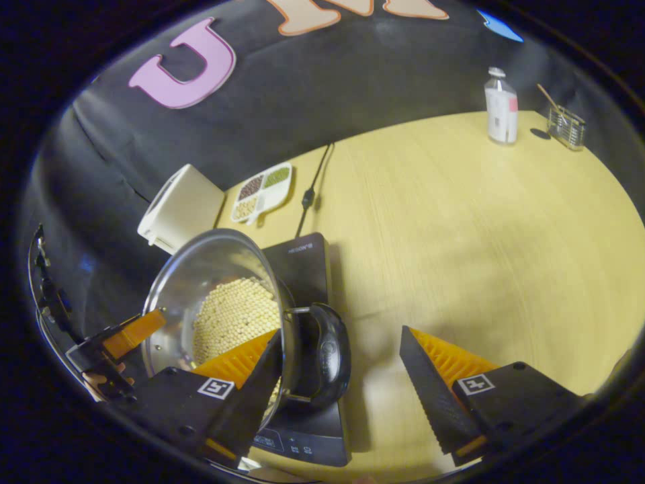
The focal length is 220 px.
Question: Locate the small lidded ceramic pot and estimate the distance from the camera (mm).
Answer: I can't see the small lidded ceramic pot here.

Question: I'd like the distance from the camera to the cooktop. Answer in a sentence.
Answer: The camera is 258 mm from the cooktop.

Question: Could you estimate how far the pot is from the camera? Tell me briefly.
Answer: Estimated at 254 mm.

